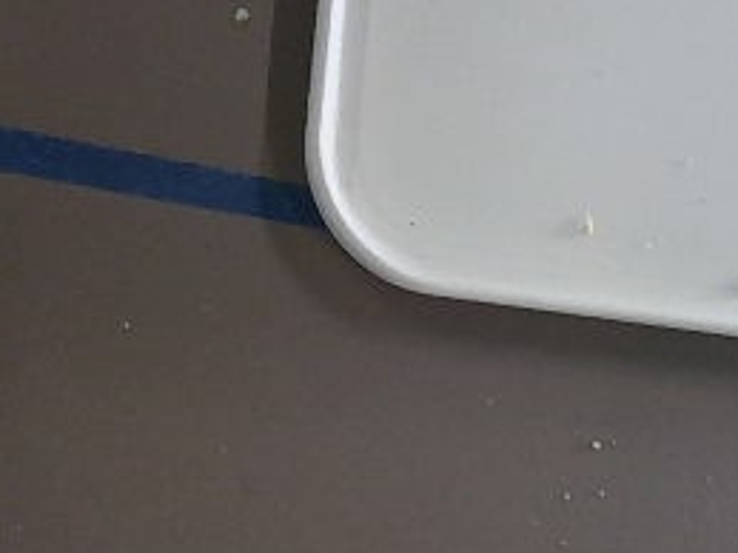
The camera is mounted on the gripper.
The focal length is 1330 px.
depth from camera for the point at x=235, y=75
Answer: I'd estimate 313 mm.
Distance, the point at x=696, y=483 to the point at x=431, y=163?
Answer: Straight line: 108 mm.
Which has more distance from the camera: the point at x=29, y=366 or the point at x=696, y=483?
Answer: the point at x=696, y=483
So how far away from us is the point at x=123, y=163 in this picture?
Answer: I'd estimate 301 mm.
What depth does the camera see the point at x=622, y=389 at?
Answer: 335 mm from the camera.
